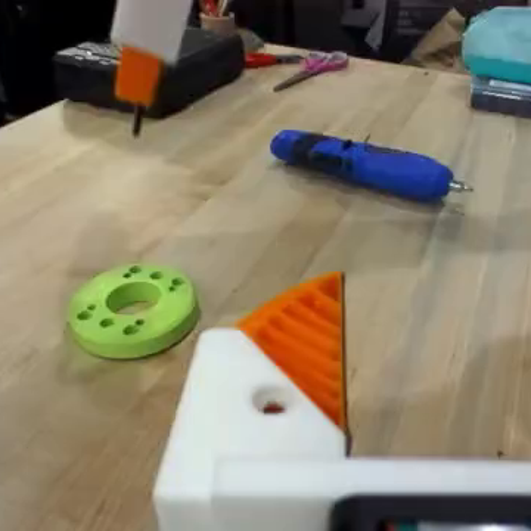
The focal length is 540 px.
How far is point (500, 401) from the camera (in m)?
0.362
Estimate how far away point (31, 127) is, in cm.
66.6
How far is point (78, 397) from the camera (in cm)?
34.6
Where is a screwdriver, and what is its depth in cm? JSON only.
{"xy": [403, 174], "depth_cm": 54.6}
